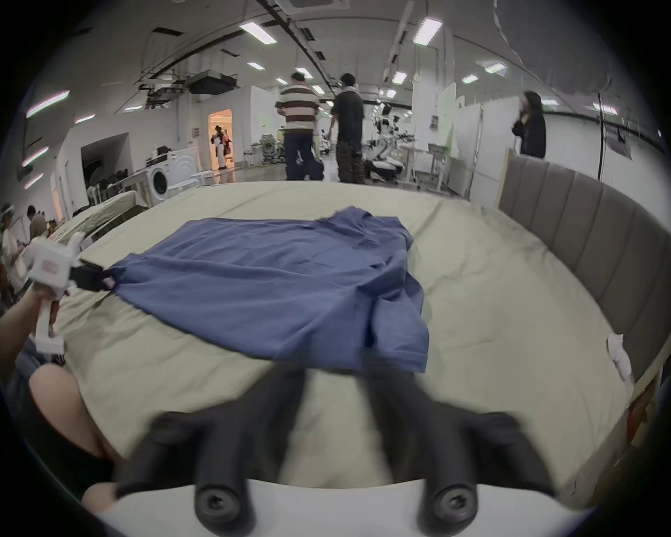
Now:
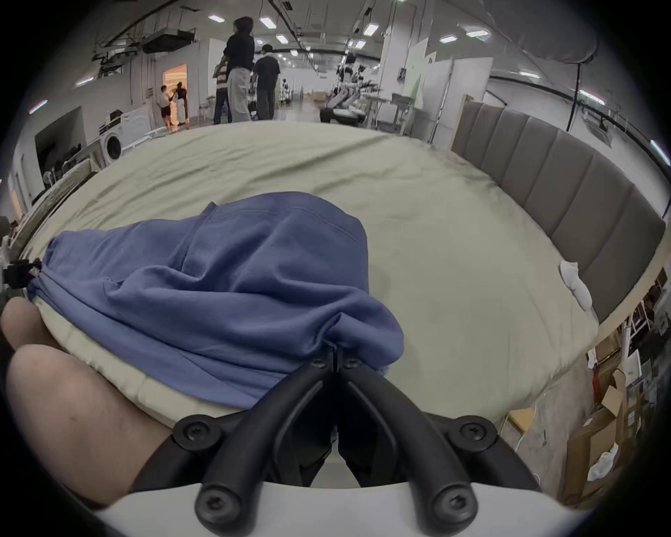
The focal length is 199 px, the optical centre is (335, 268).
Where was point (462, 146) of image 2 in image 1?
[510, 205]
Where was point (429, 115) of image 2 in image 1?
[465, 163]
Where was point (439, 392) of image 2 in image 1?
out of view
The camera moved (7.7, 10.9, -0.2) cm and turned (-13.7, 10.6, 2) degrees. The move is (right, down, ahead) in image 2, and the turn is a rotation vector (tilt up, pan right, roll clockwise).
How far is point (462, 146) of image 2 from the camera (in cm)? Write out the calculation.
Same point in image 1: (510, 205)
Lens distortion: too large to triangulate
Depth ≈ 78.8 cm
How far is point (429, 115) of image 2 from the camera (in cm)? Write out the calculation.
Same point in image 1: (465, 163)
Lens distortion: too large to triangulate
Depth ≈ 259.7 cm
